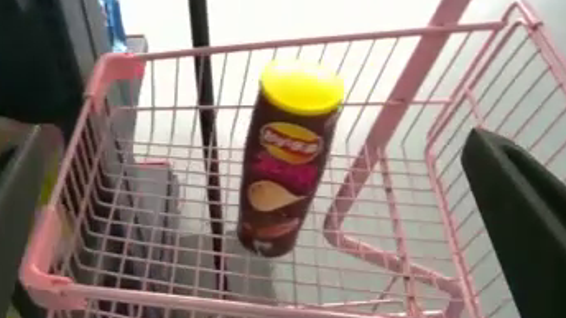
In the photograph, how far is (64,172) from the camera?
45.6 centimetres

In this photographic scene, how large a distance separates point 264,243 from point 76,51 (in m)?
0.273

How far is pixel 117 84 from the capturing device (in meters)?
0.645

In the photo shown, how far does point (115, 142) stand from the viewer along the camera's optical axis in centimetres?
62.6

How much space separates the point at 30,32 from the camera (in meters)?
0.484

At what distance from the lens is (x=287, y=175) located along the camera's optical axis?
490mm

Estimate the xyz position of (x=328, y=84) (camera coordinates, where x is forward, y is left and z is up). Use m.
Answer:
(0.448, -0.035, 0.060)

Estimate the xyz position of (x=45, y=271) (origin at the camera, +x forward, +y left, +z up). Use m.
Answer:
(0.391, 0.181, -0.085)

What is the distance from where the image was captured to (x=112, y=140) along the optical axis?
2.008 feet

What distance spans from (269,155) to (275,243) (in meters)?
0.114

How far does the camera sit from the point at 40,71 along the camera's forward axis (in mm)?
515

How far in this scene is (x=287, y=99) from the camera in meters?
0.435

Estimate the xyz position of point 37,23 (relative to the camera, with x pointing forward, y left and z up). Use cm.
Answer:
(48.3, 23.1, 12.8)

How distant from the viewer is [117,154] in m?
0.634
